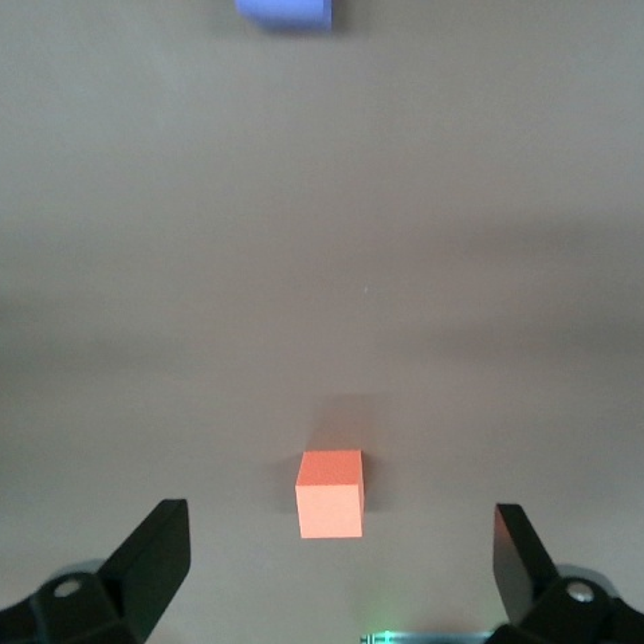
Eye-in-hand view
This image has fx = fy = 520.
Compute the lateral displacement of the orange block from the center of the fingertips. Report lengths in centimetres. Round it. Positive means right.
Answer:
-3
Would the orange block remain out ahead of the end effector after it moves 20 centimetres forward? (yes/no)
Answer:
yes
